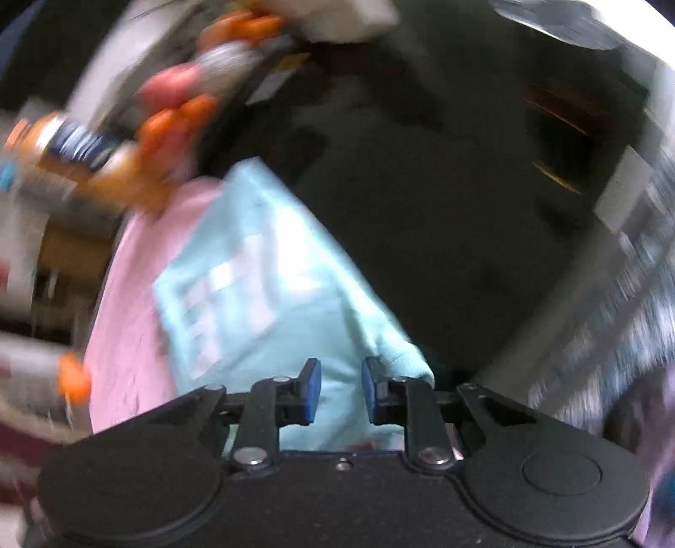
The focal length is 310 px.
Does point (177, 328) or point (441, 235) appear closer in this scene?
point (441, 235)

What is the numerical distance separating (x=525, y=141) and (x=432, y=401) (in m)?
0.162

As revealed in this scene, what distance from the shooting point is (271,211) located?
9.30 inches

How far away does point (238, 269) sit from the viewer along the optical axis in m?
0.241

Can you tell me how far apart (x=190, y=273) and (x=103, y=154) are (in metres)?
0.253

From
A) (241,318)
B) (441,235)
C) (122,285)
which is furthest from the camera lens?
(122,285)

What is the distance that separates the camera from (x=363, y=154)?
0.708ft

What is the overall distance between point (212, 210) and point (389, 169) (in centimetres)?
18.4

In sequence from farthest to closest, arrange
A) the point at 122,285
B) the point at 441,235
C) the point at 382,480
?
the point at 122,285
the point at 441,235
the point at 382,480

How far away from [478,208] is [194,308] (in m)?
0.243

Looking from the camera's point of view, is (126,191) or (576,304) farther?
(126,191)

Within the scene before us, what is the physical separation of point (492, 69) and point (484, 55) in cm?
2.0

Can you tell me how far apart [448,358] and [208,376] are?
185 millimetres

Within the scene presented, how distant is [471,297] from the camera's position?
0.155m

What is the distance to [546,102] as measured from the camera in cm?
13.9

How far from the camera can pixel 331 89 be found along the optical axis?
10.12 inches

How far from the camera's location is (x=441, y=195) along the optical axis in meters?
0.176

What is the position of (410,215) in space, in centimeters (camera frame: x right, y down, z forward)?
(4.1, -4.7, 18.5)

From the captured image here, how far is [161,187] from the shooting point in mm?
392

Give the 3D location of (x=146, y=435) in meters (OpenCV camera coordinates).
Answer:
(-0.045, 0.033, 0.056)

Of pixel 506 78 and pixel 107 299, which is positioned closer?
pixel 506 78

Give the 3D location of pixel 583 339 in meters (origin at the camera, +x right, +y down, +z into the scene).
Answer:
(0.115, 0.022, 0.118)

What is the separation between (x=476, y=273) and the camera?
0.156m
